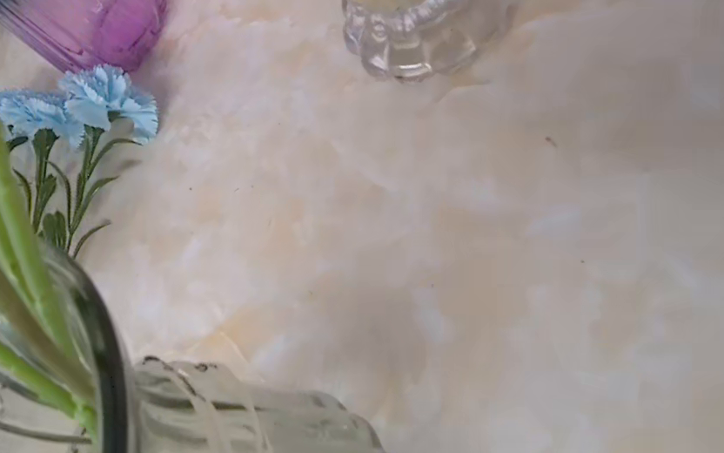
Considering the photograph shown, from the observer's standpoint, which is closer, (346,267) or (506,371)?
(506,371)

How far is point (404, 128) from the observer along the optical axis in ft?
1.06

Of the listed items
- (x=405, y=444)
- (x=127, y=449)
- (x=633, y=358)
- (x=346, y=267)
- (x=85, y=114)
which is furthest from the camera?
(x=85, y=114)

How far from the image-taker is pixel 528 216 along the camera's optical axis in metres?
0.29

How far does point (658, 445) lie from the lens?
0.853 feet

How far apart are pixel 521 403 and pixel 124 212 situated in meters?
0.27

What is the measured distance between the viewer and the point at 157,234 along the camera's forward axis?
375 mm

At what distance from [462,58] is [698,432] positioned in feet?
0.56

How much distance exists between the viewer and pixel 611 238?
0.913 feet

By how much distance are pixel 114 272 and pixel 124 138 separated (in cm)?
9.1

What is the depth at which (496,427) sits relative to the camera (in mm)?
280

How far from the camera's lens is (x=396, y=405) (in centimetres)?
29.6

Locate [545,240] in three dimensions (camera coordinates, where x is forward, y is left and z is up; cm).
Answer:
(28.7, -7.4, -0.4)

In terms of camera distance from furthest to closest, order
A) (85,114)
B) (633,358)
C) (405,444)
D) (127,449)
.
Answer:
(85,114), (405,444), (633,358), (127,449)

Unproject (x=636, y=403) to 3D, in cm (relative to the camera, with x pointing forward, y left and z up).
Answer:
(26.5, -9.8, -6.1)

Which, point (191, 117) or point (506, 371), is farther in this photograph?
point (191, 117)

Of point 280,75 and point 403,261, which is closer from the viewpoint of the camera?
point 403,261

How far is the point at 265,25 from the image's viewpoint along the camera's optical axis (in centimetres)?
37.3

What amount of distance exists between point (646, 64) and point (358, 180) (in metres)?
0.13

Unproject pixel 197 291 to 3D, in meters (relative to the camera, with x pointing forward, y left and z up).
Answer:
(0.353, 0.103, -0.037)

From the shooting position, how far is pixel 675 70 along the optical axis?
11.08 inches

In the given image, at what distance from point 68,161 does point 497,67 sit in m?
0.32

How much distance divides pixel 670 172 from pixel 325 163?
0.15 meters
